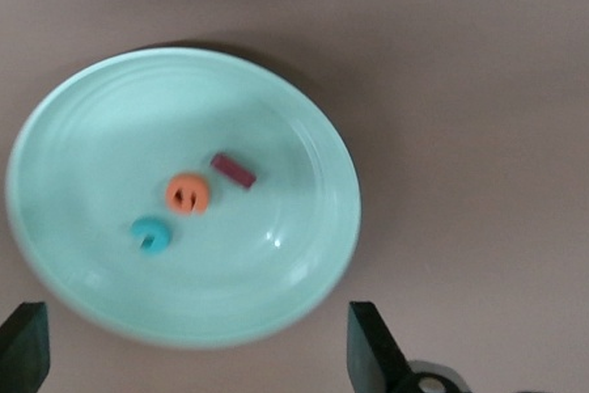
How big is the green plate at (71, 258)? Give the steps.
Physical span ≈ 19.8 cm
Edge pixels: (9, 160), (358, 235)
Apparent span = √((358 − 9)² + (235 − 160)²) = 357 px
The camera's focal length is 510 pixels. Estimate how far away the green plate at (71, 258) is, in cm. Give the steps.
Depth = focal length × physical span / apparent span = 510 × 19.8 / 357 = 28.3 cm
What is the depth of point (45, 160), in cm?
28.8
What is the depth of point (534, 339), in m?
0.351
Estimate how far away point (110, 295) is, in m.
0.323
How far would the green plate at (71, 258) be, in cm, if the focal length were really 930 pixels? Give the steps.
Depth = focal length × physical span / apparent span = 930 × 19.8 / 357 = 51.6 cm
